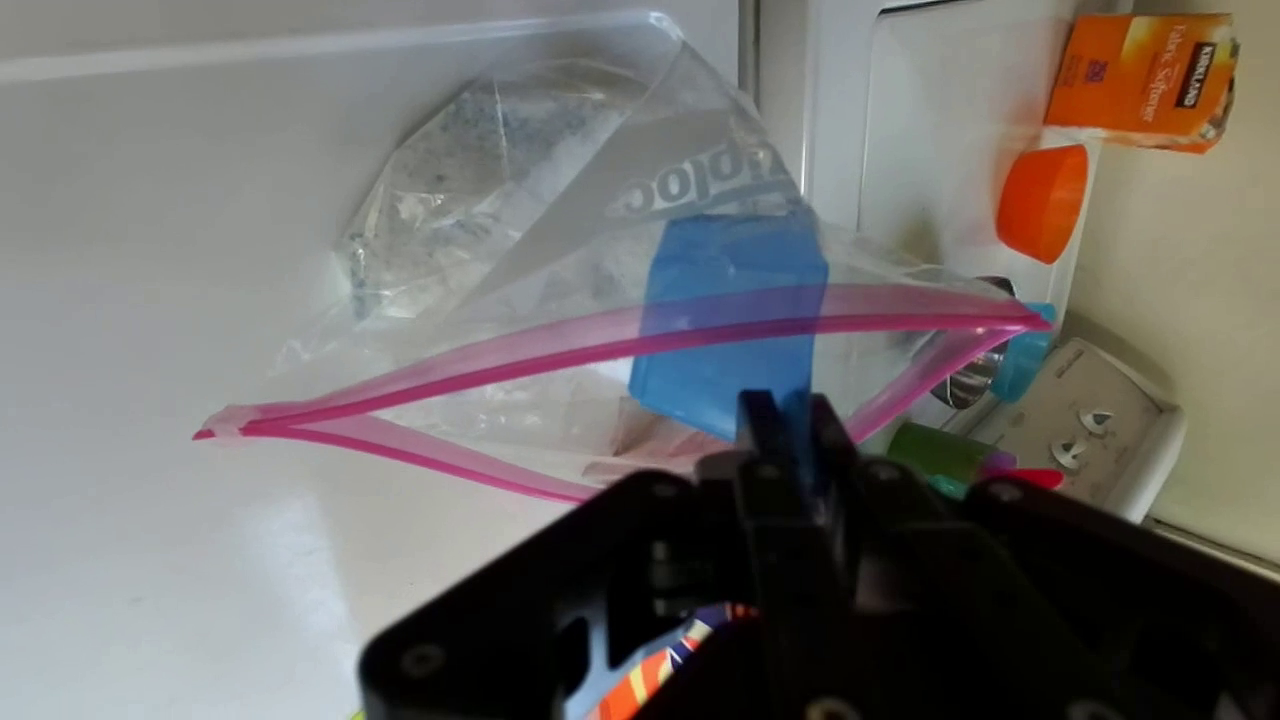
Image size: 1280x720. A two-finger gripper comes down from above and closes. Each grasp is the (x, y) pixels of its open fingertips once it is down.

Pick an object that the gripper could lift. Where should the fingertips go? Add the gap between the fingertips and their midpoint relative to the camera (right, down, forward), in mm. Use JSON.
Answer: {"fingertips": [[211, 409], [289, 440]], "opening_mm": 29, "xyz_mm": [-133, 21, 248]}

